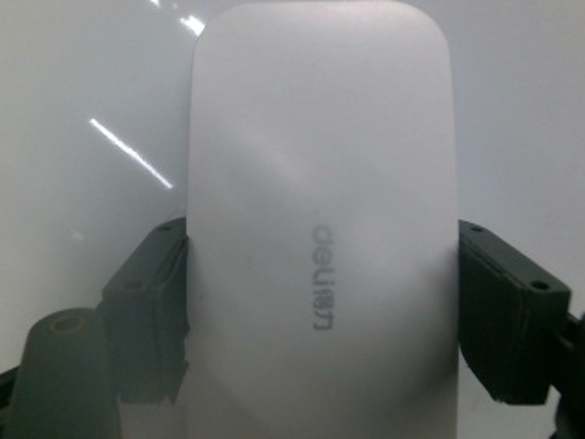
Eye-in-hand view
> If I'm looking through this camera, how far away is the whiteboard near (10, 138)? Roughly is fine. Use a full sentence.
The distance from the camera to the whiteboard near (10, 138) comes out to 0.11 metres.
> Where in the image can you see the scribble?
I can't spot any scribble.
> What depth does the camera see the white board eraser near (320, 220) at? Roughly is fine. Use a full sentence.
The distance from the camera to the white board eraser near (320, 220) is 0.09 metres.
